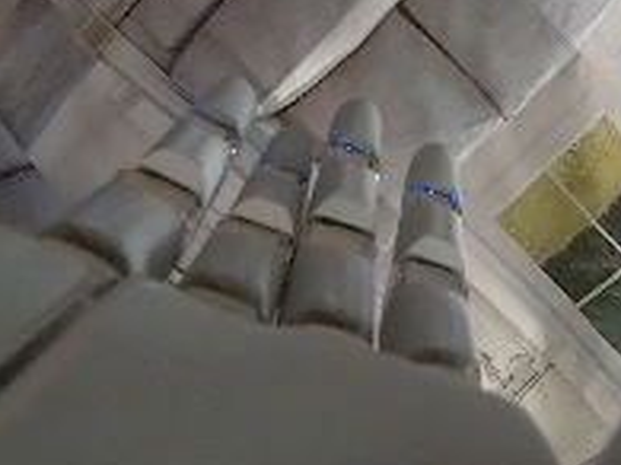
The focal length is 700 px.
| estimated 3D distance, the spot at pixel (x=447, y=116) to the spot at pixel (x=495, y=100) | 4.9 centimeters |
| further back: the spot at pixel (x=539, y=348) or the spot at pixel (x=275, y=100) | The spot at pixel (x=539, y=348) |
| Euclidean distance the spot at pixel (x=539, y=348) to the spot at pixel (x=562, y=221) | 14.6 centimeters |
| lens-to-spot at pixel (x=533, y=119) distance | 65.1 centimeters |
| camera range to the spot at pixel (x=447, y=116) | 66.9 centimeters |
